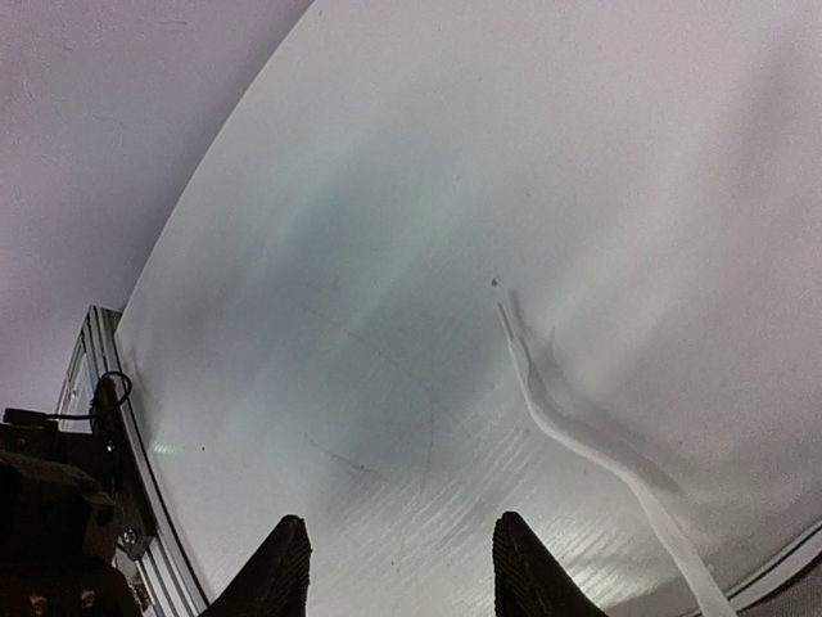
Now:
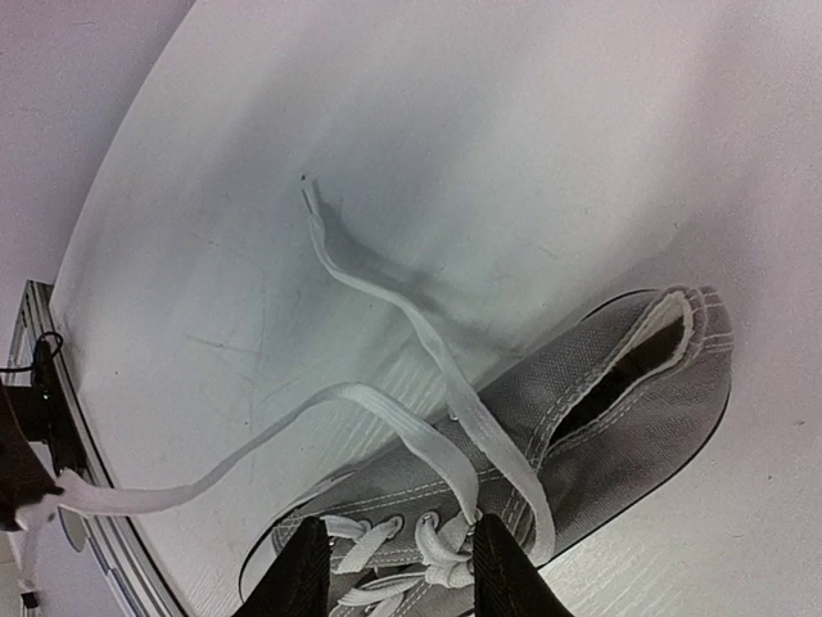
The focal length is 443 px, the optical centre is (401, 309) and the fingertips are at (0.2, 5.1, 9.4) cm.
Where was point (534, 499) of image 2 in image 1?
out of view
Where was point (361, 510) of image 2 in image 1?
out of view
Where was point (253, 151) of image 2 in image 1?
[413, 228]
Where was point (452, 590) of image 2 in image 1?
out of view
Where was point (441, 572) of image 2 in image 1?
out of view
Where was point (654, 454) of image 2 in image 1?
out of view
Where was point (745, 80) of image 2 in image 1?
out of view
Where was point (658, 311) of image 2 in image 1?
out of view
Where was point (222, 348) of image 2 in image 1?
[364, 472]
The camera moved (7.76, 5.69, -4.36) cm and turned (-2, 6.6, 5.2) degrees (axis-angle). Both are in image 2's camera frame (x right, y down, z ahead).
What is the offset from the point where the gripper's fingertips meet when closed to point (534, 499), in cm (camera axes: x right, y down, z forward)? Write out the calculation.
Match in image 1: out of view, so can't triangulate
Depth by eye ≈ 12.4 cm
Right of the camera ≈ 4.1 cm
Down from the camera ≈ 5.9 cm
Offset = (right, down, depth) - fingertips = (4.1, 5.9, 12.4) - (0.2, 5.1, 9.4) = (3.9, 0.8, 3.0) cm
Would the fingertips close on that exact spot? no
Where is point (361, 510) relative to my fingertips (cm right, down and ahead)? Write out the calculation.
Match in image 1: out of view, so can't triangulate
Depth by eye ≈ 15.7 cm
Right of the camera ≈ -1.5 cm
Down from the camera ≈ 7.7 cm
Offset = (right, down, depth) - fingertips = (-1.5, 7.7, 15.7) - (0.2, 5.1, 9.4) = (-1.7, 2.6, 6.3) cm
Would the fingertips close on that exact spot? no
